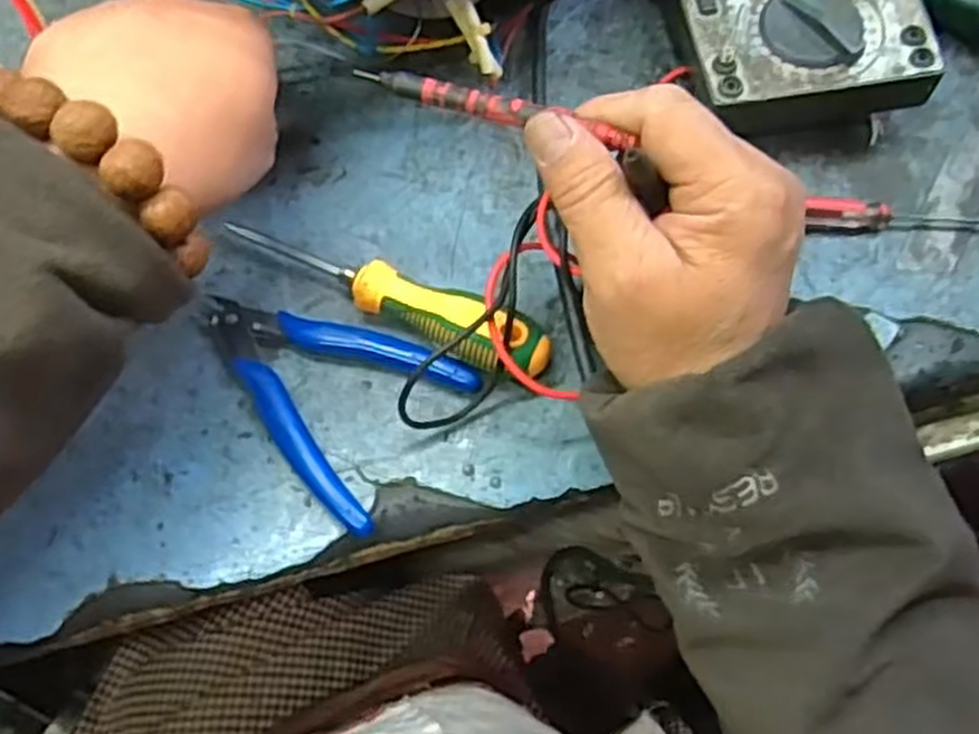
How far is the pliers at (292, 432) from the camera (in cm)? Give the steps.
Edges: (202, 309), (480, 382)
Physical span across the line of sight ≈ 12.2 cm
Apparent span = √((480 − 202)² + (382 − 309)²) = 287 px
Focal length ≈ 890 px
Depth = focal length × physical span / apparent span = 890 × 12.2 / 287 = 37.8 cm
